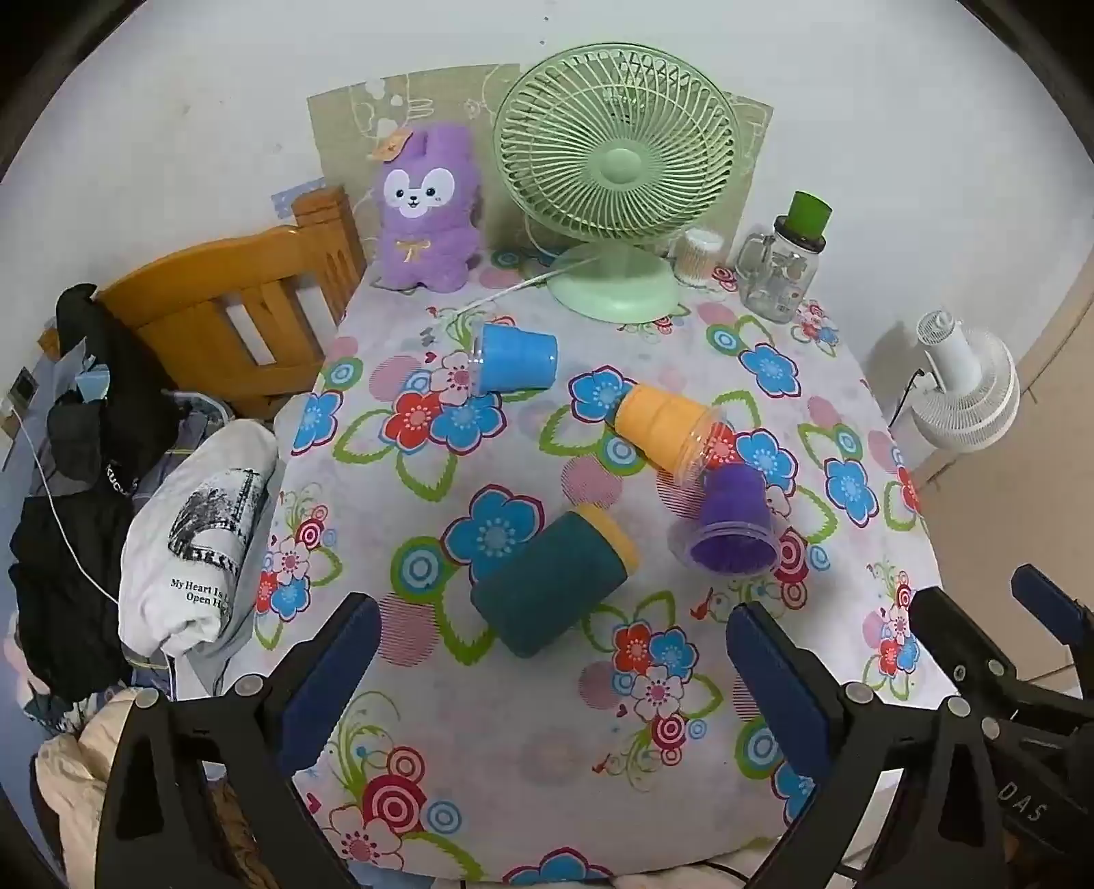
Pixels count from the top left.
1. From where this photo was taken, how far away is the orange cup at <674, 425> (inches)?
13.0 inches
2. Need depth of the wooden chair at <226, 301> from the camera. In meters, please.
0.534 meters
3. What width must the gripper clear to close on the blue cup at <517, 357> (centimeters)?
7.2 centimeters
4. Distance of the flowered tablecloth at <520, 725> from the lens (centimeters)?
26.9 centimeters
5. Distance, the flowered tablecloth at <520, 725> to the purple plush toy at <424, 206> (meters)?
0.534 meters
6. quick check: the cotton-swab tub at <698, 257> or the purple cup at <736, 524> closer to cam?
the purple cup
